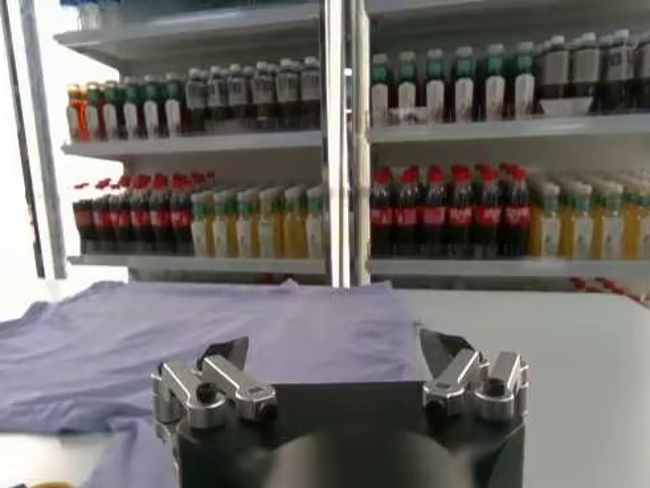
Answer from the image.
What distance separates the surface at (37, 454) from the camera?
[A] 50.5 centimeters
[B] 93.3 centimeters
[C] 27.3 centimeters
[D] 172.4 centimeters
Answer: C
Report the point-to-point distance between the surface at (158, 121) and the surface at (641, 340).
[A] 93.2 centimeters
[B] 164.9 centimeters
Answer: A
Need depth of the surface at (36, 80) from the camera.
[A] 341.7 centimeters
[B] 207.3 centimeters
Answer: B
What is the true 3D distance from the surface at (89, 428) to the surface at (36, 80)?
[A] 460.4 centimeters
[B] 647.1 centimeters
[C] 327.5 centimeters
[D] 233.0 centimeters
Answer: D
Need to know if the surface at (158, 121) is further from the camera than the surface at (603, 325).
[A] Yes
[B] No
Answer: A
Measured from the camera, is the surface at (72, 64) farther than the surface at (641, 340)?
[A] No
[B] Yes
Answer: B
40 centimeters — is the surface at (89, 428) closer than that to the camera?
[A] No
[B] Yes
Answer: B
